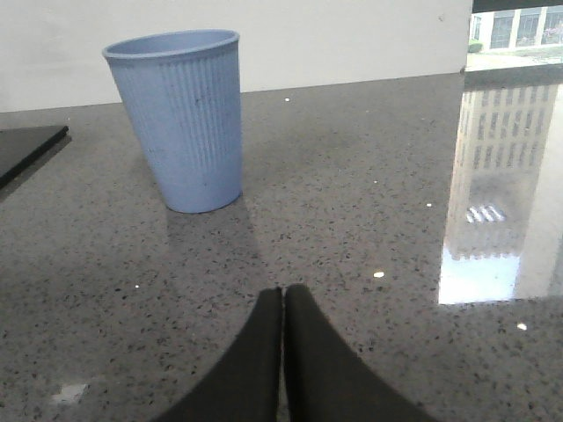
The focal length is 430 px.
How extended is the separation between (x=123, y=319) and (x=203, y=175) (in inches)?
4.07

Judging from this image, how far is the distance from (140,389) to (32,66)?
20.19 inches

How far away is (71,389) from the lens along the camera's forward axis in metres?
0.177

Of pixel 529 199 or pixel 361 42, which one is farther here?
pixel 361 42

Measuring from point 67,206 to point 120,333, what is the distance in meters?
0.156

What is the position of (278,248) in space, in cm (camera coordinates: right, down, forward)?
(-0.4, 2.7, 25.1)

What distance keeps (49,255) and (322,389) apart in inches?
9.80

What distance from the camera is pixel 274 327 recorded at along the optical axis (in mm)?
86

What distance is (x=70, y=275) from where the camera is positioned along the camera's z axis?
24.5 cm

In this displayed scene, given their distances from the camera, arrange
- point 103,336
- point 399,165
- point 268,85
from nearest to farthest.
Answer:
1. point 103,336
2. point 399,165
3. point 268,85

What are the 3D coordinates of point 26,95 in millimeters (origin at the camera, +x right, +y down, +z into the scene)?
(-333, -138, 561)

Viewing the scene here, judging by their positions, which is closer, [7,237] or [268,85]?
[7,237]

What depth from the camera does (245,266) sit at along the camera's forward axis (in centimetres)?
23.8

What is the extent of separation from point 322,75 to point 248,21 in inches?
4.39

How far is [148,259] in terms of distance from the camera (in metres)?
0.251

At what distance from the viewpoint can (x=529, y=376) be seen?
0.165m

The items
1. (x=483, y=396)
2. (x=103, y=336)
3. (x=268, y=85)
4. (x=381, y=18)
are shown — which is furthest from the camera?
(x=268, y=85)

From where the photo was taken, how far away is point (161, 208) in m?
0.305

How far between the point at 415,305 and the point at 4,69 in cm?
57.6

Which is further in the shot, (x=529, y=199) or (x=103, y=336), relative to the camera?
(x=529, y=199)

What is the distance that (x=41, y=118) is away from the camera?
0.529 m

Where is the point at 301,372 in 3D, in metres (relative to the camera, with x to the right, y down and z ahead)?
(0.003, 0.029, 0.074)

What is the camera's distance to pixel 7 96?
1.839 ft
